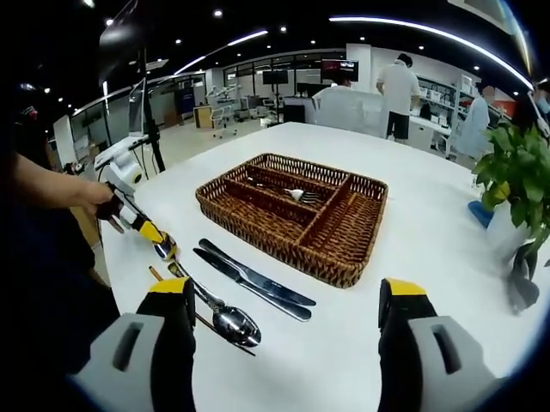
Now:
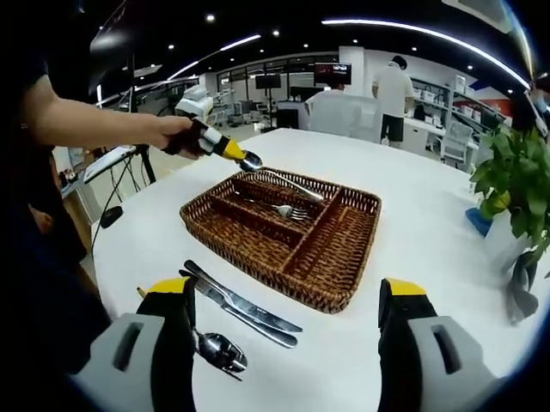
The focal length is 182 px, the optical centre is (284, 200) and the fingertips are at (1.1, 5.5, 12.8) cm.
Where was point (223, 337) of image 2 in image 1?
[238, 311]
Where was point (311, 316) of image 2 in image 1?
[324, 289]
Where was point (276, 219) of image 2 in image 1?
[289, 200]
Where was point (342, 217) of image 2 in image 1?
[351, 202]
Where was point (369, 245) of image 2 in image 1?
[378, 224]
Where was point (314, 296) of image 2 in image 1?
[328, 268]
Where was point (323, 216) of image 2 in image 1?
[334, 198]
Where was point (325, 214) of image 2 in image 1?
[336, 196]
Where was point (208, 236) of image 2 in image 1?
[225, 214]
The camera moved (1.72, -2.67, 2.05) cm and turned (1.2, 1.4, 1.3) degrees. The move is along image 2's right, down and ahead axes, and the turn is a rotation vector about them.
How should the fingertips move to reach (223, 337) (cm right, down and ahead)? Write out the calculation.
Match in image 1: (238, 311)
Lens distortion: too large to triangulate
Depth by eye ≈ 17.5 cm
Right of the camera ≈ -8.0 cm
Down from the camera ≈ 17.9 cm
From the fingertips = (right, down, depth) - fingertips = (-8.0, 17.9, 17.5) - (1.1, 5.5, 12.8) = (-9.1, 12.4, 4.7) cm
If I closed now, would that point be between the fingertips? no
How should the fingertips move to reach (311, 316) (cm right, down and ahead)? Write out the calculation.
Match in image 1: (324, 289)
Lens distortion: too large to triangulate
Depth by eye ≈ 20.6 cm
Right of the camera ≈ 3.6 cm
Down from the camera ≈ 15.6 cm
From the fingertips = (right, down, depth) - fingertips = (3.6, 15.6, 20.6) - (1.1, 5.5, 12.8) = (2.5, 10.1, 7.8) cm
If I closed now, would that point be between the fingertips? no
